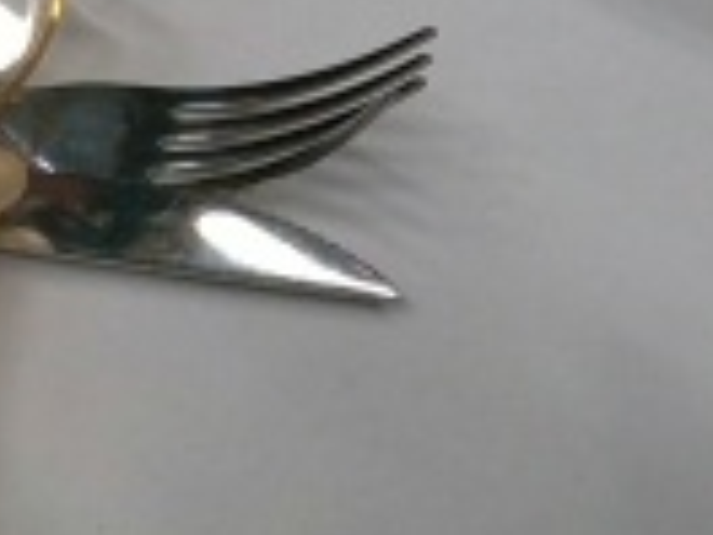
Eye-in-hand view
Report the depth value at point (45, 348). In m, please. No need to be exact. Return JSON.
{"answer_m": 0.15}
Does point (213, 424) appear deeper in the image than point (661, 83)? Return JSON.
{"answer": false}
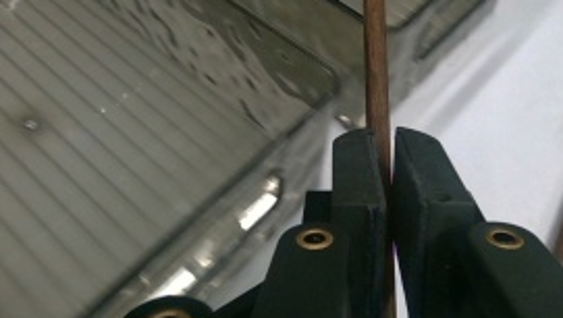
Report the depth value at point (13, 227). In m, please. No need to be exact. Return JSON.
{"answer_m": 0.21}
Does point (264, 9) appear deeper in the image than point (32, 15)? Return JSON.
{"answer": false}
